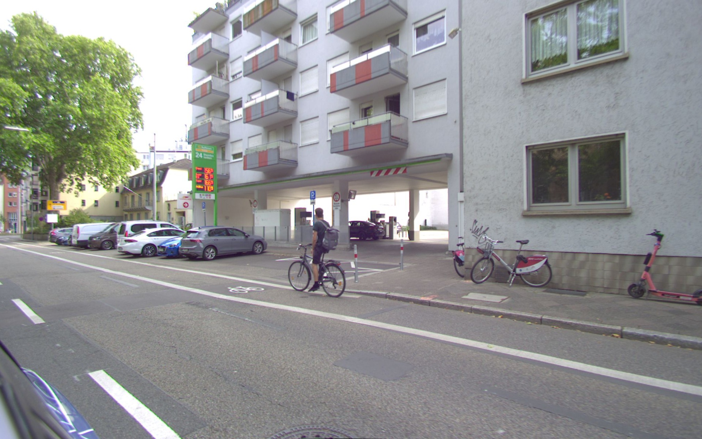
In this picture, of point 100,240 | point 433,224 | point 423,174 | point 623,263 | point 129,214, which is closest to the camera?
point 623,263

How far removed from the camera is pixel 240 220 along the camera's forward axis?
3287 centimetres

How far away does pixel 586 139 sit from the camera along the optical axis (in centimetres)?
741

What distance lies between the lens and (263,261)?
50.9ft

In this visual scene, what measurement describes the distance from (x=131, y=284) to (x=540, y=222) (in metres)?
10.2

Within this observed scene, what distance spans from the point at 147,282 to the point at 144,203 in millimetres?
58839

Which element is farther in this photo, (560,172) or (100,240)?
(100,240)

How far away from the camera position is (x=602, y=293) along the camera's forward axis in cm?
703

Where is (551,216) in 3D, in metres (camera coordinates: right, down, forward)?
(4.38, -0.05, 7.75)

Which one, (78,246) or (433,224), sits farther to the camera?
(433,224)

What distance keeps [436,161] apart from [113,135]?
1870 inches

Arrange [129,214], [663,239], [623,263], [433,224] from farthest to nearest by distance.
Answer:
[129,214] > [433,224] > [623,263] > [663,239]

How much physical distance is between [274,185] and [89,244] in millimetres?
14220

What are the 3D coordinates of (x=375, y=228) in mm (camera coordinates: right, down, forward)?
(2091, 714, 25667)

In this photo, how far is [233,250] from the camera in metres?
17.3

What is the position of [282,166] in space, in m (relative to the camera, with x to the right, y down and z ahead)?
(-3.67, -2.89, 21.05)

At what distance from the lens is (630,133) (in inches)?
270

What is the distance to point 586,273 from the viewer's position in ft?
23.9

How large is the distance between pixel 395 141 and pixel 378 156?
6.35ft

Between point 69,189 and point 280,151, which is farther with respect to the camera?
point 69,189

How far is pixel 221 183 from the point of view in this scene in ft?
88.1

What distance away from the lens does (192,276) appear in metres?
11.6

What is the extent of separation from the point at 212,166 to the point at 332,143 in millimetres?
8442
